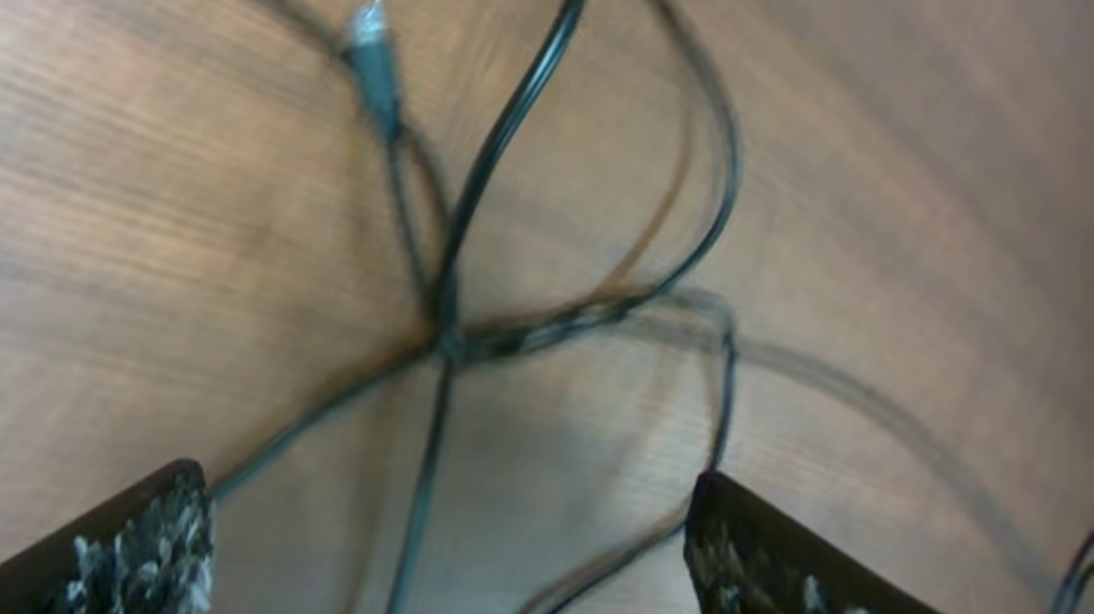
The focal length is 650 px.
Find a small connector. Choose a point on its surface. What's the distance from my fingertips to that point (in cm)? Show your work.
Where the fingertips would meet: pixel (451, 500), depth ≈ 9.5 cm
Small connector: pixel (369, 50), depth ≈ 15.7 cm
Forward = object depth − fingertip depth = 15.7 − 9.5 = 6.2 cm
Right of the fingertips ≈ -2.0 cm
Down from the fingertips ≈ -8.7 cm
Straight-line distance = √(forward² + right² + down²) = √(6.2² + (-2.0)² + (-8.7)²) = 10.9 cm
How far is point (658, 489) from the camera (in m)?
0.23
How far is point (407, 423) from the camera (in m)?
0.18
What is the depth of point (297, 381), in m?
0.16
